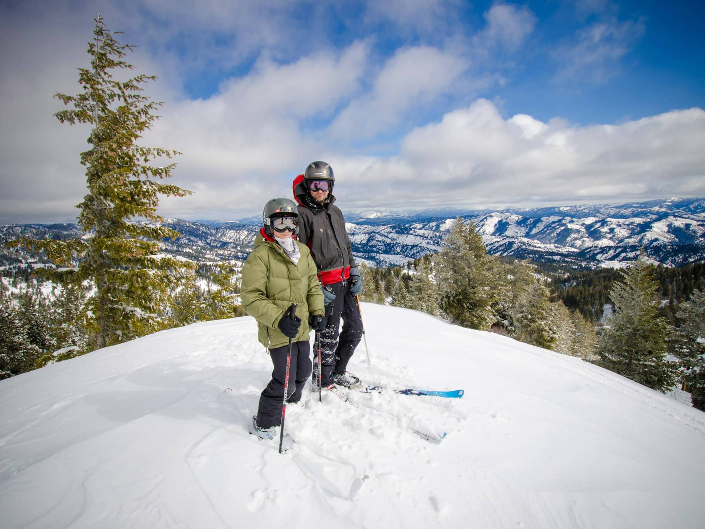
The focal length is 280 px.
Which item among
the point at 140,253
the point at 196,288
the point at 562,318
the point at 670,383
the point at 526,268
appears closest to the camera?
the point at 140,253

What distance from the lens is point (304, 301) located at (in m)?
3.62

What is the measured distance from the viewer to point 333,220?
4.32m

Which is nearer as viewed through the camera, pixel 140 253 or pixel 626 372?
pixel 140 253

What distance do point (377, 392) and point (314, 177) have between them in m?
3.34

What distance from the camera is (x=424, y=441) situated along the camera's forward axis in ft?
10.6

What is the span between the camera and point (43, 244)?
9059mm

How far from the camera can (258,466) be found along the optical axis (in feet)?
9.28

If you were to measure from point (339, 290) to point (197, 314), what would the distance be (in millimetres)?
14064

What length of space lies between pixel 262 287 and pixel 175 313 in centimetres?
1907

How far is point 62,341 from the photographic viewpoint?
31676mm

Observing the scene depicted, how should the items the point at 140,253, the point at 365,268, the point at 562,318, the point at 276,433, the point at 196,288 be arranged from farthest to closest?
1. the point at 365,268
2. the point at 562,318
3. the point at 196,288
4. the point at 140,253
5. the point at 276,433

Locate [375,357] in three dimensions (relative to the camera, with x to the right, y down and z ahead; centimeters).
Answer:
(52, 200, 595)

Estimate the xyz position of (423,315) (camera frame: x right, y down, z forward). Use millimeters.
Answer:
(3671, 2586, 14068)

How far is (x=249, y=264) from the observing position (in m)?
3.22

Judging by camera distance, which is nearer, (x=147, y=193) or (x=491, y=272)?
(x=147, y=193)

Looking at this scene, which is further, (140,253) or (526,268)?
(526,268)

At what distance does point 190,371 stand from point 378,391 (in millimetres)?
3634

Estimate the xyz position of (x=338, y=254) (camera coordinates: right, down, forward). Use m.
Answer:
(-0.20, -0.16, 4.23)

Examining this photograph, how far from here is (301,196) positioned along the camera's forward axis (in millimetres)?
4233

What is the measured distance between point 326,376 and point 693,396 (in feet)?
67.0

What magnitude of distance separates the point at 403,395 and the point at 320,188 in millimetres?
3358

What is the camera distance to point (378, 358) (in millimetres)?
5925
